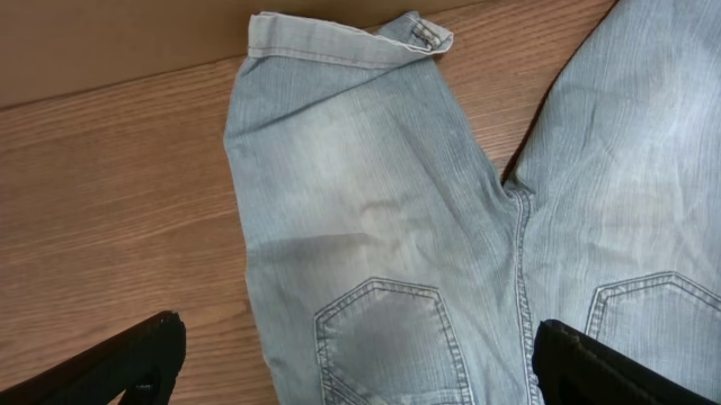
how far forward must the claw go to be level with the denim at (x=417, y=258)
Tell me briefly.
About 219 mm along the axis.
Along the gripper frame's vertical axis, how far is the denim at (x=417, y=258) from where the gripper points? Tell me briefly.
You'd move 127 mm down.
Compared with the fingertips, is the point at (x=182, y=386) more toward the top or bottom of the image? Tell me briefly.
The point at (x=182, y=386) is closer to the bottom edge than the fingertips.
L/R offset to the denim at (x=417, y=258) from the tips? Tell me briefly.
Roughly 53 mm right.
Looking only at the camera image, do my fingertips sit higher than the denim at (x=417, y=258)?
No.
